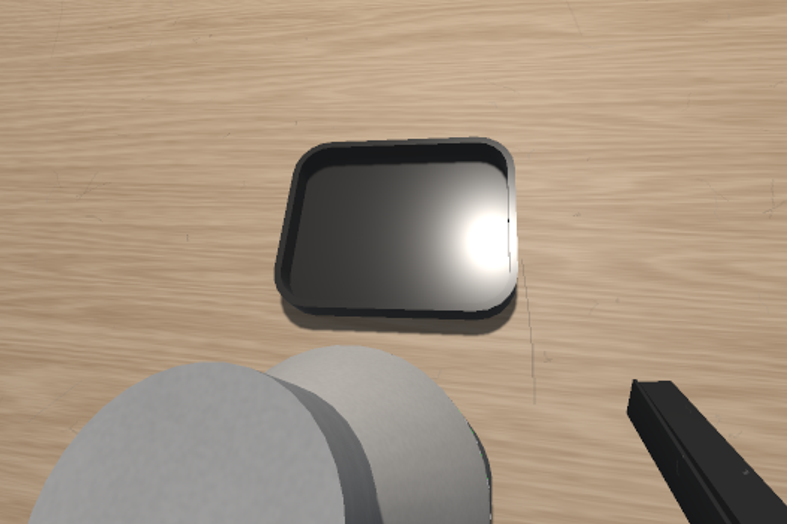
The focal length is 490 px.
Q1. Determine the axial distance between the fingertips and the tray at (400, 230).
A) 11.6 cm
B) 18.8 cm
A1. A

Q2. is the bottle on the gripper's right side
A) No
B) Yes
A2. A

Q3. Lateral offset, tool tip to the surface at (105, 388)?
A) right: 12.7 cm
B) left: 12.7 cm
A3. B

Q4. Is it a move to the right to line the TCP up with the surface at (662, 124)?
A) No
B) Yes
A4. B

